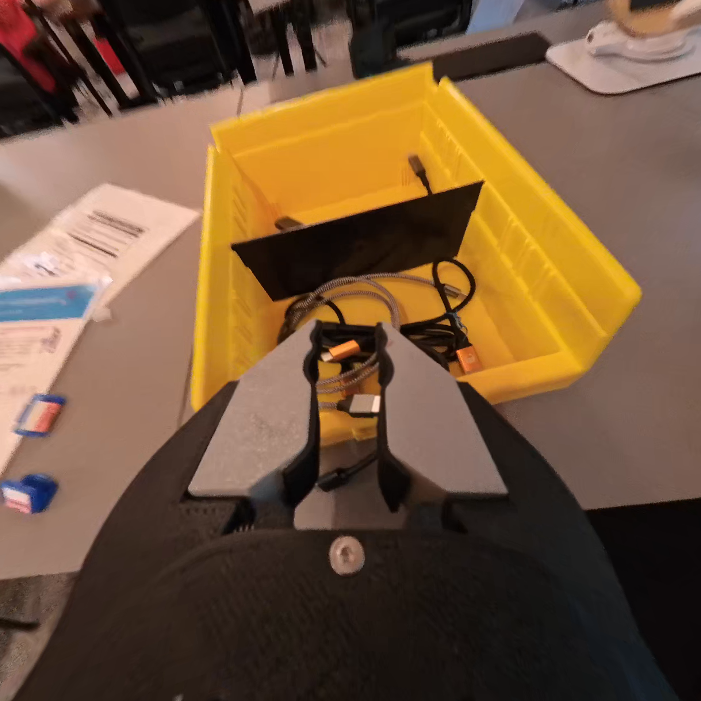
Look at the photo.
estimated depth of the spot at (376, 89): 27 centimeters.
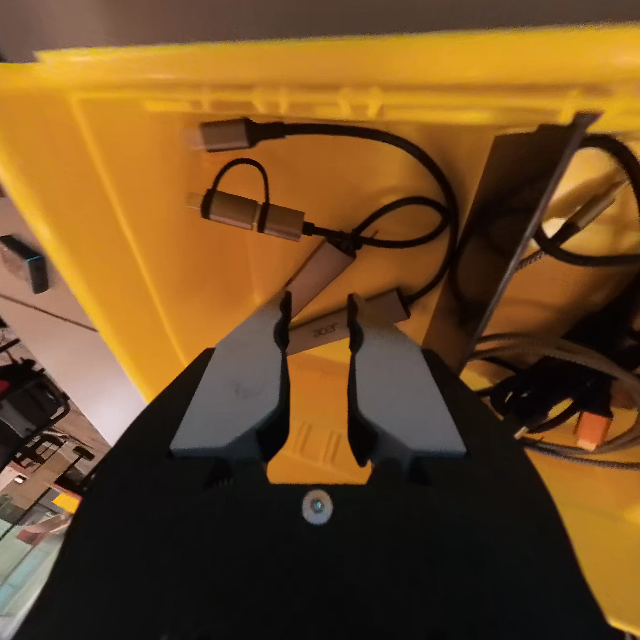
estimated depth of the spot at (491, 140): 12 centimeters.
